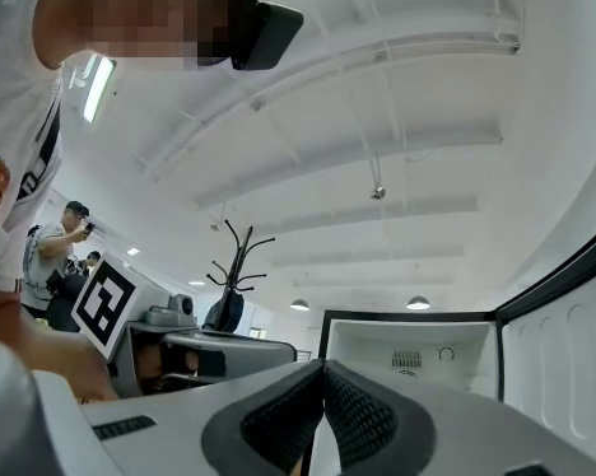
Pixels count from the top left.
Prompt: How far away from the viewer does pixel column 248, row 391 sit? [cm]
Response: About 6.2 centimetres from the camera.

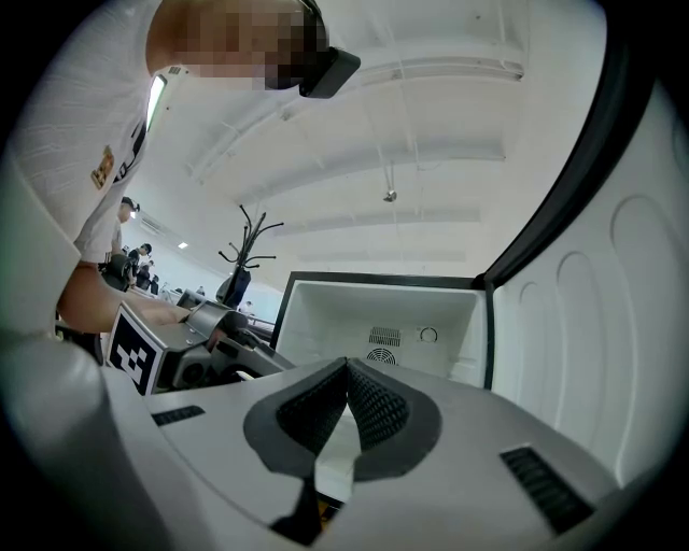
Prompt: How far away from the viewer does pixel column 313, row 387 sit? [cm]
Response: About 6.7 centimetres from the camera.

